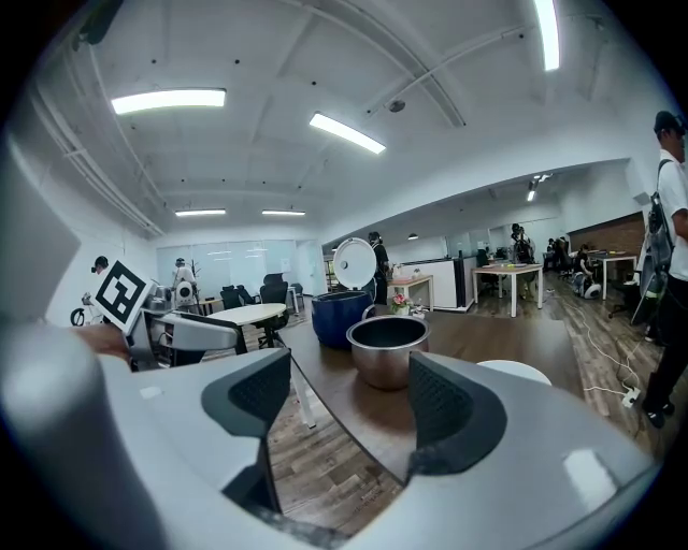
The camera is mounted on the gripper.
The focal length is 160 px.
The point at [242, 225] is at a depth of 15 feet.
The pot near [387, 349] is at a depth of 1 foot.
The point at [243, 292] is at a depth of 14 feet.
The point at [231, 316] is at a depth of 5 feet.
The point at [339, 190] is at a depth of 16 feet.
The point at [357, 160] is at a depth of 12 feet.
